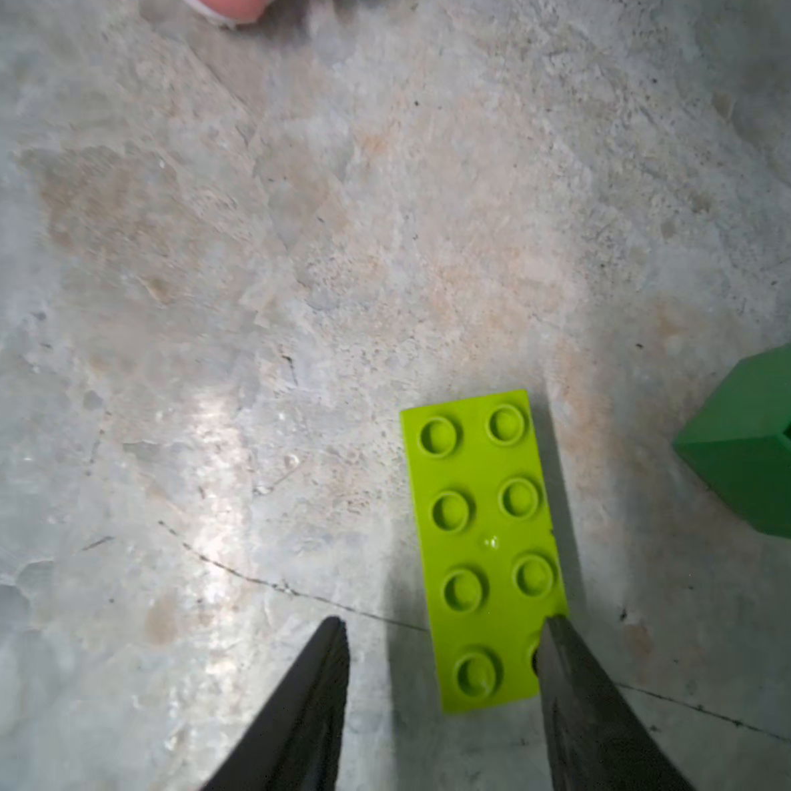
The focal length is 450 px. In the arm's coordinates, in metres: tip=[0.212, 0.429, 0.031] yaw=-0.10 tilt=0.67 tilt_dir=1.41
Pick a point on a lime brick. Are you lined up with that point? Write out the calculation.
Lime brick: pixel (485, 545)
Where the gripper would land if lowered vertically: (435, 634)
Offset right in the picture ≈ 0.011 m
Offset up in the picture ≈ 0.018 m
Picture right, in the arm's axes = (cos(yaw), sin(yaw)) = (cos(-0.10), sin(-0.10)) = (0.995, -0.100)
Picture up, in the arm's axes = (-sin(yaw), cos(yaw)) = (0.100, 0.995)
Move = offset right · picture right + offset up · picture up = 0.011 · (0.995, -0.100) + 0.018 · (0.100, 0.995) = (0.013, 0.017) m
Target = tip + move = (0.212, 0.429) + (0.013, 0.017) = (0.225, 0.446) m
Distance to move = √(0.013² + 0.017²) = 0.021 m
Lined up (within 0.02 m)? 0.021 ≥ 0.02, so no
